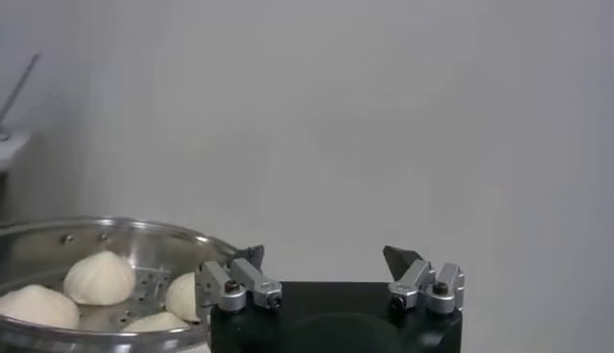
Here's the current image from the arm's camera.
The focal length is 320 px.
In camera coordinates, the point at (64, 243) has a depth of 41.0 centimeters.
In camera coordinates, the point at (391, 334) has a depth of 13.1 centimeters.
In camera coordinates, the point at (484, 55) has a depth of 45.6 centimeters.
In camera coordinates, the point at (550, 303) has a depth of 39.6 centimeters.
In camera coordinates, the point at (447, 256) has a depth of 45.1 centimeters.
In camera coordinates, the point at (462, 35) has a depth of 47.2 centimeters.
